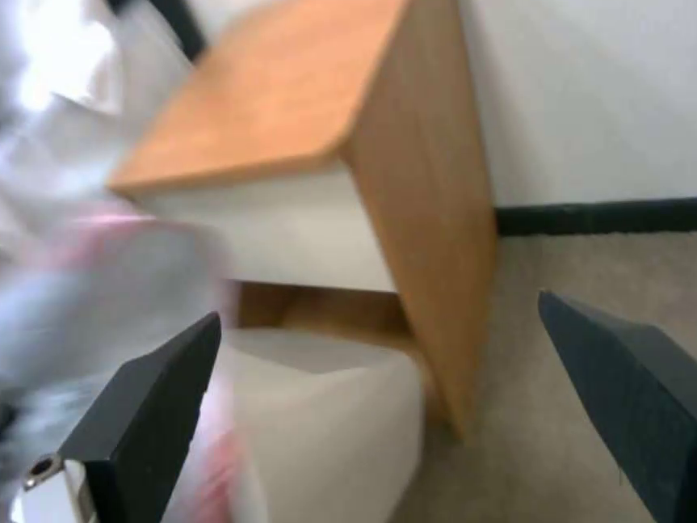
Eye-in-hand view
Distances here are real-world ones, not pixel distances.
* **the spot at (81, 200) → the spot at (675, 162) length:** 87.9 centimetres
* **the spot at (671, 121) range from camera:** 55.3 centimetres
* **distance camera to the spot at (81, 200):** 56.8 centimetres
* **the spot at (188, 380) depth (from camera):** 10.6 centimetres
